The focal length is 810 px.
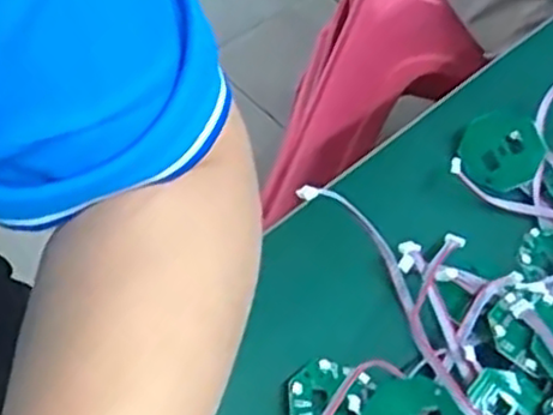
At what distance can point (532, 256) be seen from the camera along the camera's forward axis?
357 mm

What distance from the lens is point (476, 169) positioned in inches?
14.89

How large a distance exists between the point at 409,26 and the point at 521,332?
0.556m

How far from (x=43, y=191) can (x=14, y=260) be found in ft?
0.677

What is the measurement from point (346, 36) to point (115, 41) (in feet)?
2.311

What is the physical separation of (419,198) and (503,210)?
0.037 metres

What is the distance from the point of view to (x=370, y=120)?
0.910 metres

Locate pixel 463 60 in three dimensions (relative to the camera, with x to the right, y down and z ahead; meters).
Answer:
(0.188, -0.149, 0.828)

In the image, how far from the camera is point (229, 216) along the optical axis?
0.290 meters

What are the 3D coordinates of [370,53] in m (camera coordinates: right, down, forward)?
(0.101, -0.169, 0.886)

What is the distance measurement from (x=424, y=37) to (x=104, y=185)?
60.4cm

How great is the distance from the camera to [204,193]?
284 mm

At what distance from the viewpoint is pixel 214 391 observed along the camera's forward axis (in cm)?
26.4

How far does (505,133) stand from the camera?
1.251ft

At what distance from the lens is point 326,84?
962 mm

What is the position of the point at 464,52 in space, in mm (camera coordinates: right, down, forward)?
(187, -156, 817)

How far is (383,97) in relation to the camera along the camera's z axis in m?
0.882
